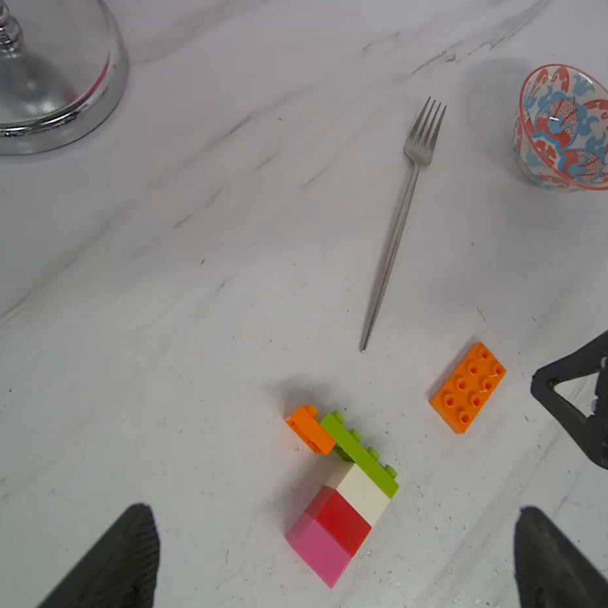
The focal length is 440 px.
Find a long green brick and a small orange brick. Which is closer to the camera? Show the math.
Long green brick: at (360, 455), depth ~ 27.7 cm
Small orange brick: at (460, 400), depth ~ 33.0 cm
Depths: 27.7 < 33.0
Closer: long green brick
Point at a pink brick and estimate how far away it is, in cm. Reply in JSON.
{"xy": [316, 547], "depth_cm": 25.5}
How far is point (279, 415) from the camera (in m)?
0.299
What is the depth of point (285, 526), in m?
0.281
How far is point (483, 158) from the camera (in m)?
0.417
